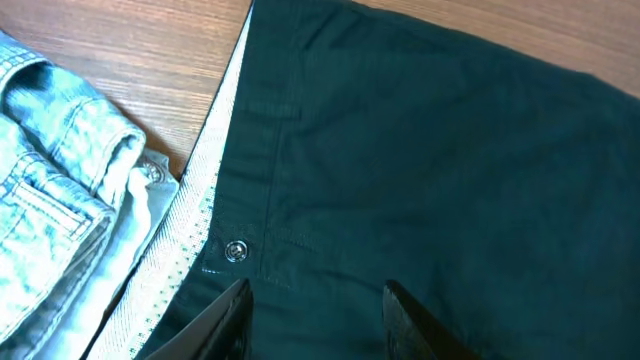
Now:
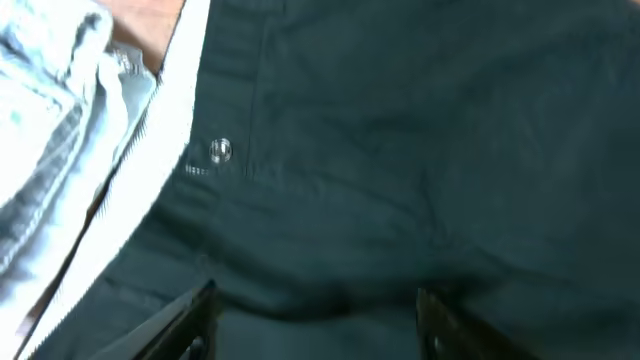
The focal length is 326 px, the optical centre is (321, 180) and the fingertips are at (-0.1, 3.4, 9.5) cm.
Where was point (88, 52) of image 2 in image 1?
[121, 166]
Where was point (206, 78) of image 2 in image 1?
[225, 181]
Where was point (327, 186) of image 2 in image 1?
[341, 286]
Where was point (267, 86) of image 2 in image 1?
[282, 188]
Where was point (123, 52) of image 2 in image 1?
[151, 162]
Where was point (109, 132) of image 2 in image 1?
[132, 234]
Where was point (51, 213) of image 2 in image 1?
[69, 317]
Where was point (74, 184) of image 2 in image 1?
[94, 286]
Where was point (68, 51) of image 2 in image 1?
[103, 165]
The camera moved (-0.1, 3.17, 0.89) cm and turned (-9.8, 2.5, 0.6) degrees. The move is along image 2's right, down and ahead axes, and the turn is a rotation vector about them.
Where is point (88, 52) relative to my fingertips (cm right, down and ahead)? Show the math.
Match in image 1: (121, 166)
Lens distortion: small
Corrected for the turn = (121, 166) rotated by (9.8, -2.5, -0.6) degrees = (96, 110)
Parallax in y = 110 − 52 = 58 px
Pixels from centre = 110 − 180 = -70 px
Depth = (focal length × move down − pixels from centre × move ahead) ÷ parallax = (326 × 3.17 − (-70) × 0.89) ÷ 58 = (1033.42 − (-62.3)) ÷ 58 = 1095.72 ÷ 58 = 18.9 cm
Right of the camera ≈ -13.7 cm
Down from the camera ≈ -7.5 cm
From the fingertips = (right, down, depth) − fingertips = (-13.7, -7.5, 18.9) − (-0.1, 3.4, 9.5) = (-13.6, -10.9, 9.4) cm
Would the fingertips close on that exact spot? no
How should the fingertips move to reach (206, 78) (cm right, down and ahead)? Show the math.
Match in image 1: (225, 181)
Lens distortion: small
Corrected for the turn = (225, 181) rotated by (9.8, -2.5, -0.6) degrees = (208, 125)
Parallax in y = 125 − 78 = 47 px
Pixels from centre = 125 − 180 = -55 px
Depth = (focal length × move down − pixels from centre × move ahead) ÷ parallax = (326 × 3.17 − (-55) × 0.89) ÷ 47 = (1033.42 − (-48.95)) ÷ 47 = 1082.37 ÷ 47 = 23.0 cm
Right of the camera = (x − centre x) × depth ÷ focal length = (206 − 321) × 23.0 ÷ 326 = -8.1 cm
Down from the camera = (y − centre y) × depth ÷ focal length = (78 − 180) × 23.0 ÷ 326 = -7.2 cm
From the fingertips = (right, down, depth) − fingertips = (-8.1, -7.2, 23.0) − (-0.1, 3.4, 9.5) = (-8.0, -10.6, 13.5) cm
Would the fingertips close on that exact spot? no
